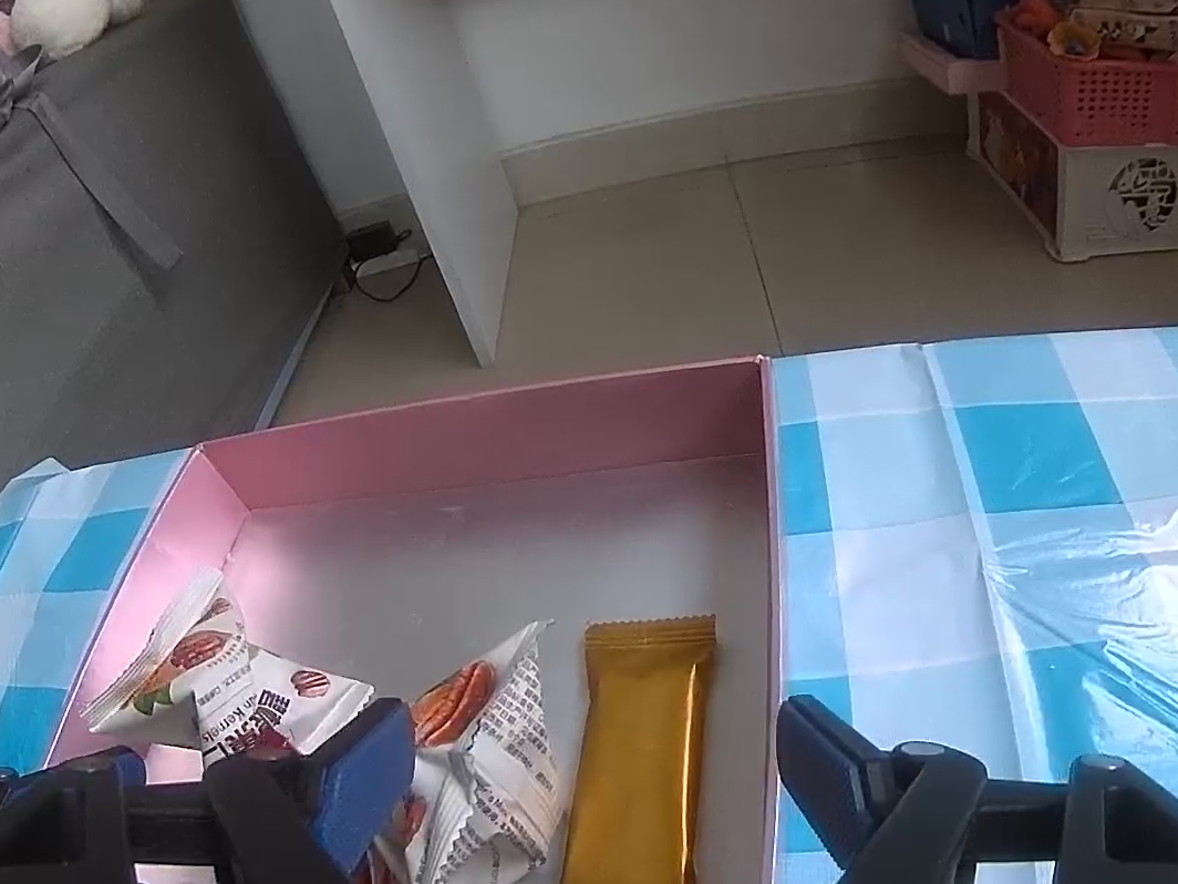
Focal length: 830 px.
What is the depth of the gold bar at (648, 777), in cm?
23.6
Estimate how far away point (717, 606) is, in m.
0.272
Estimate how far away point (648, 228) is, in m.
1.097
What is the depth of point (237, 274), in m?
0.883
